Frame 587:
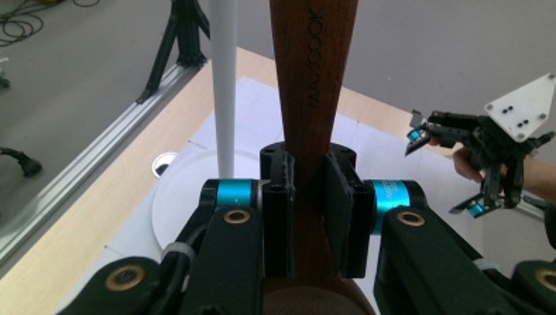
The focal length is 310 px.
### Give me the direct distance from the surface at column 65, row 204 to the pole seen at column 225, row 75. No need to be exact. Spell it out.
One hundred eleven centimetres.

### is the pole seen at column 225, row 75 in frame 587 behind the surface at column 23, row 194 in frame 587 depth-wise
Nope.

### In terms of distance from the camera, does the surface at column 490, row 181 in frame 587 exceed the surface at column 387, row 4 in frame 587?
Nope.

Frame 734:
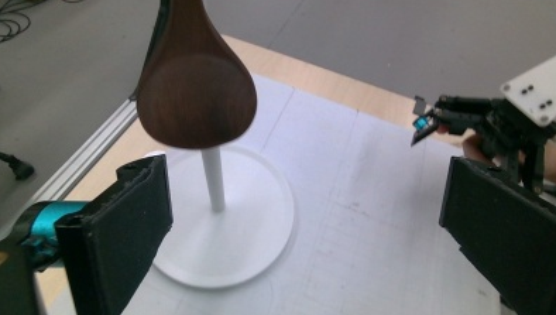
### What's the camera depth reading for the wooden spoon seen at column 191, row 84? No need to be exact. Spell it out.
Nineteen centimetres.

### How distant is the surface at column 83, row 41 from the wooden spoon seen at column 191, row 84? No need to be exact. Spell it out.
One hundred sixty-four centimetres.

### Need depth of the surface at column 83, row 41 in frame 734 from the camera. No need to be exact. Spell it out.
One hundred forty-six centimetres.

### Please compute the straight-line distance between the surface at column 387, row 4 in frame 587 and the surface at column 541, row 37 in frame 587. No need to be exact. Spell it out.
One hundred sixteen centimetres.

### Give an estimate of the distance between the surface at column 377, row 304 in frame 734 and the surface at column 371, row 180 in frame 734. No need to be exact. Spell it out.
Eighteen centimetres.

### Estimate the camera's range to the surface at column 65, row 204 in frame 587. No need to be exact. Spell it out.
One hundred six centimetres.

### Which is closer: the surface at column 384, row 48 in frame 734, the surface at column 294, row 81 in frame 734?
The surface at column 294, row 81 in frame 734.

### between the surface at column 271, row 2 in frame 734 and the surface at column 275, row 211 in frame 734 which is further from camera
The surface at column 271, row 2 in frame 734.

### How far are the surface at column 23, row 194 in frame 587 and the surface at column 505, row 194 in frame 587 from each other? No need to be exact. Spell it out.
One hundred thirty-five centimetres.

